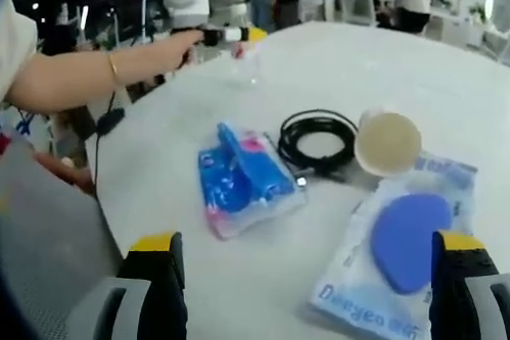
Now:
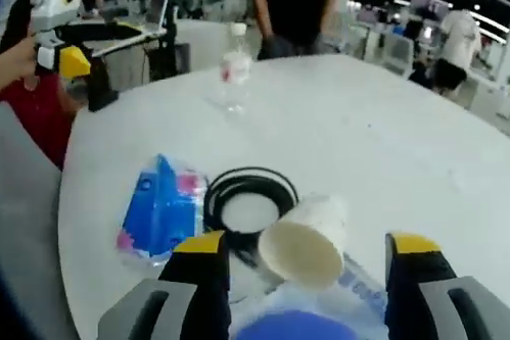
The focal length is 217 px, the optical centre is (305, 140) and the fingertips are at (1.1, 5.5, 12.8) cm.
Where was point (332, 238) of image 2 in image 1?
[413, 122]
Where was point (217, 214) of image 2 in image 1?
[297, 153]
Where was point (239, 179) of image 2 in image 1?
[298, 123]
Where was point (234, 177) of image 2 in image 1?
[294, 122]
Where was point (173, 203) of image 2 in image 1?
[250, 161]
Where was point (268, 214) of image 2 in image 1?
[334, 142]
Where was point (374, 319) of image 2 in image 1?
[454, 184]
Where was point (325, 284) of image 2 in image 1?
[408, 172]
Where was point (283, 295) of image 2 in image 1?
[386, 189]
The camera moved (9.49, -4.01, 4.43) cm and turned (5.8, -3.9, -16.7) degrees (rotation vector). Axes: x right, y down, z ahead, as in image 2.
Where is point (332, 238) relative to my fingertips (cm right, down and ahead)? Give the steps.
In image 1: (413, 122)
Lens distortion: too large to triangulate
Depth ≈ 14.3 cm
Right of the camera ≈ 1.9 cm
Down from the camera ≈ 7.0 cm
Offset = (right, down, depth) - fingertips = (1.9, 7.0, 14.3) - (1.1, 5.5, 12.8) = (0.8, 1.5, 1.5) cm
Between the fingers? no
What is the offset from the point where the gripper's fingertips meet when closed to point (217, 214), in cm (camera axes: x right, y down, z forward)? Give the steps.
In image 1: (297, 153)
Lens distortion: too large to triangulate
Depth ≈ 20.9 cm
Right of the camera ≈ -9.5 cm
Down from the camera ≈ 8.0 cm
Offset = (right, down, depth) - fingertips = (-9.5, 8.0, 20.9) - (1.1, 5.5, 12.8) = (-10.6, 2.5, 8.1) cm
Between the fingers? no
